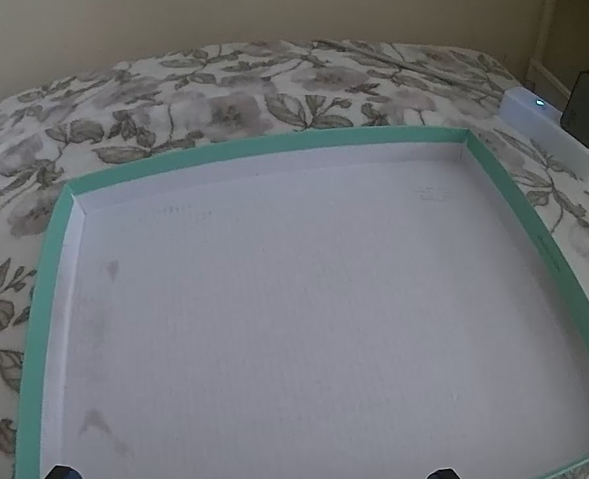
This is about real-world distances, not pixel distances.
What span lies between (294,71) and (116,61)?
26.5 centimetres

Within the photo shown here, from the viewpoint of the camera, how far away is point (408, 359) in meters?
0.188

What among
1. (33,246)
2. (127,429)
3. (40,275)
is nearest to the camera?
(127,429)

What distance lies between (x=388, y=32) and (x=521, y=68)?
0.223 m

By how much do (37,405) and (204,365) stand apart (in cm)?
8.5

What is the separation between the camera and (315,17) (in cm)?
48.9

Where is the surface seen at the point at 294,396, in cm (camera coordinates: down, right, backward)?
(7.1, 0.1, -17.5)

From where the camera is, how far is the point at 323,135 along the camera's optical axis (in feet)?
0.889

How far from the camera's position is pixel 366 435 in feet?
0.533

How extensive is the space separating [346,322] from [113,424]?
0.126 m

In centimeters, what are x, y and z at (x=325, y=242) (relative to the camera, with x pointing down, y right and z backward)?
(0.2, 1.8, -23.8)

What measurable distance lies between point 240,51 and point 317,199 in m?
0.284

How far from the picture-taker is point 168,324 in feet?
0.661

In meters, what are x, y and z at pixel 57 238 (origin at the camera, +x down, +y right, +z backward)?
(-0.008, -0.143, -0.219)

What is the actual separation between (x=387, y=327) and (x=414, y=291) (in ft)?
0.096

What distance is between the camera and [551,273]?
0.693ft

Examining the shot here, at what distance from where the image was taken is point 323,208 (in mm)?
257

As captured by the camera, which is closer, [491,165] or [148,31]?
[491,165]

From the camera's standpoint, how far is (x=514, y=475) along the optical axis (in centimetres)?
14.7

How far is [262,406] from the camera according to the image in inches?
6.75

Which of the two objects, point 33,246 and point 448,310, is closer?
point 448,310

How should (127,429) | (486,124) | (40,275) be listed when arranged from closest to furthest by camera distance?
(127,429), (40,275), (486,124)
